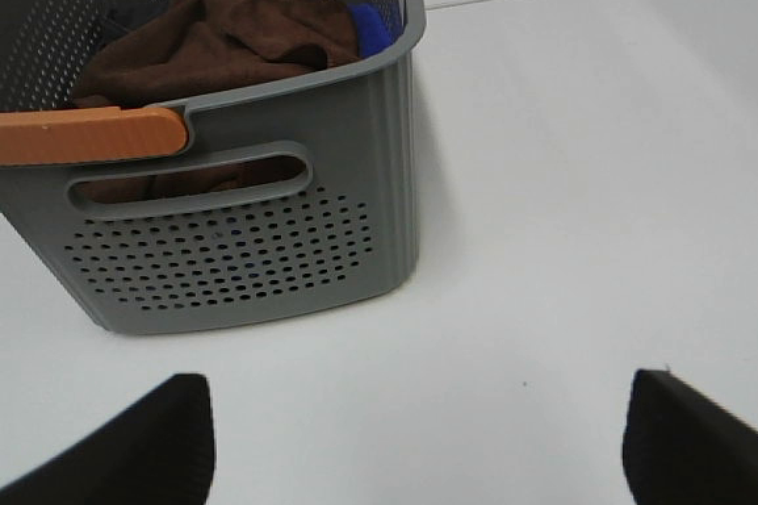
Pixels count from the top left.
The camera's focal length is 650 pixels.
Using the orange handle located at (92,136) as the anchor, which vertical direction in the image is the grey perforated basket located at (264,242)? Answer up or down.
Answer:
down
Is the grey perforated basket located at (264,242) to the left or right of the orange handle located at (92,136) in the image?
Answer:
right
